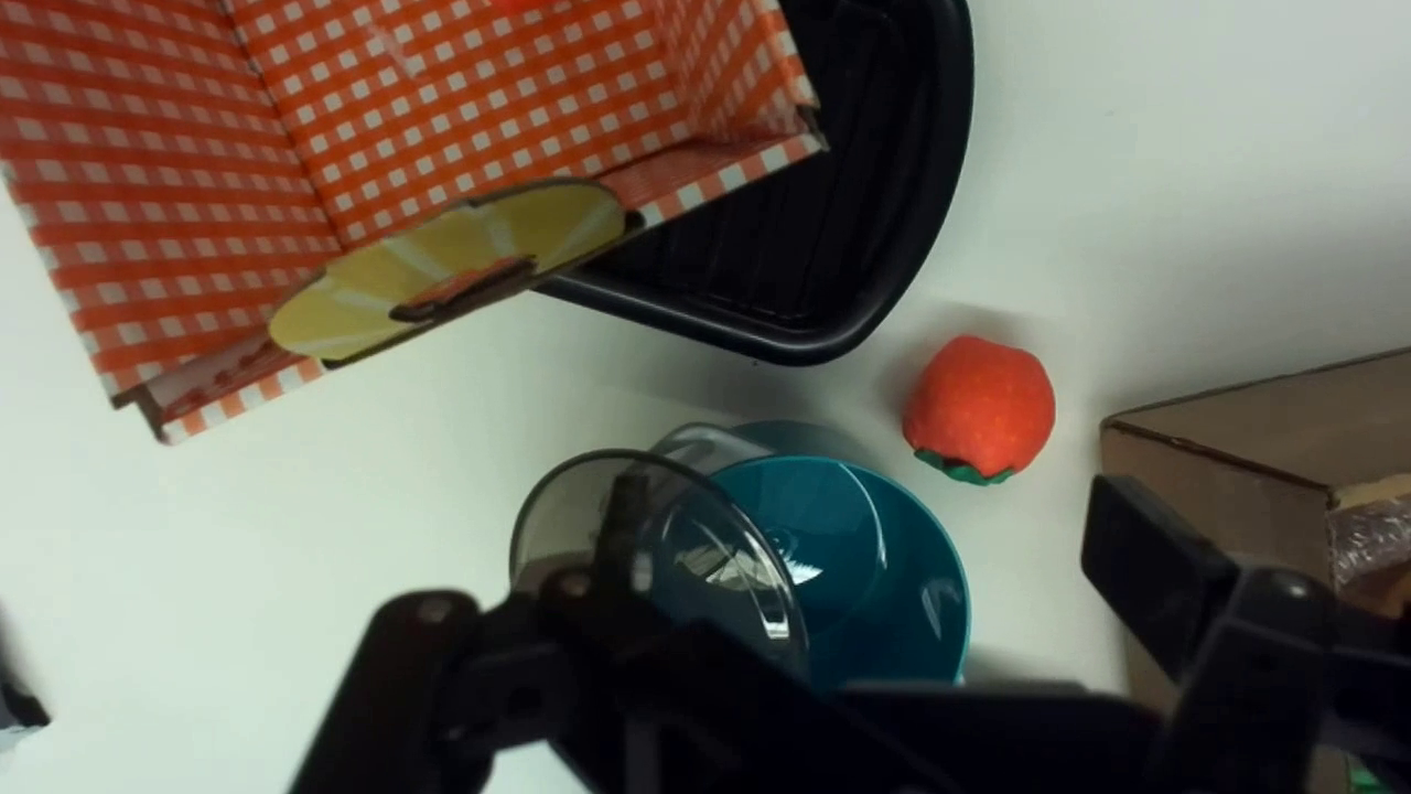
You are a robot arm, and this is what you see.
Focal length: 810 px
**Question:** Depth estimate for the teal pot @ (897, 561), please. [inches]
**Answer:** ~12.4 in

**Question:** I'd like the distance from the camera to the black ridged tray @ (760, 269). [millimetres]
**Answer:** ~320 mm

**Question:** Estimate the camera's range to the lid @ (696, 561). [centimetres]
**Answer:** ~24.2 cm

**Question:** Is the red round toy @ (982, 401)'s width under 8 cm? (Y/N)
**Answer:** Y

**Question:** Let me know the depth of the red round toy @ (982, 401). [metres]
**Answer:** ~0.285 m

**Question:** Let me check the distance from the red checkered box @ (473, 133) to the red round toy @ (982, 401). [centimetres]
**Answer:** ~19.8 cm

